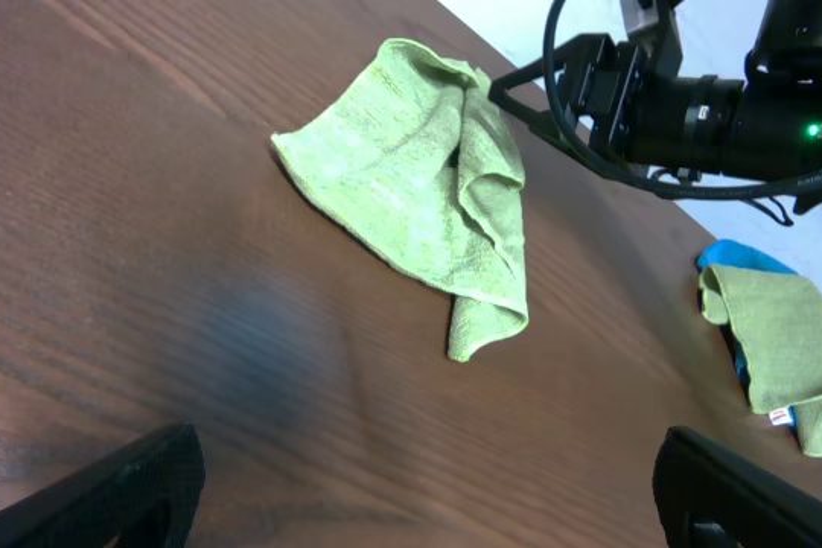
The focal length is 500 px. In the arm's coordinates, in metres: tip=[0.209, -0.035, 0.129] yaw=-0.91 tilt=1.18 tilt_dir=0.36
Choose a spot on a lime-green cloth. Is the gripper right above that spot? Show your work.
Lime-green cloth: at (428, 207)
Spot straight below the gripper: (198, 534)
Gap right in the image ≈ 0.098 m
Gap up in the image ≈ 0.217 m
Image right, in the arm's axes = (cos(yaw), sin(yaw)) = (cos(-0.91), sin(-0.91)) = (0.614, -0.790)
Image up, in the arm's axes = (-sin(yaw), cos(yaw)) = (0.790, 0.614)
Move = gap right · image right + gap up · image up = 0.098 · (0.614, -0.790) + 0.217 · (0.790, 0.614) = (0.232, 0.056) m
Goal = tip + move = (0.209, -0.035) + (0.232, 0.056) = (0.441, 0.021) m
Length of the move = √(0.232² + 0.056²) = 0.239 m
Lined up (within 0.02 m)? 0.239 ≥ 0.02, so no
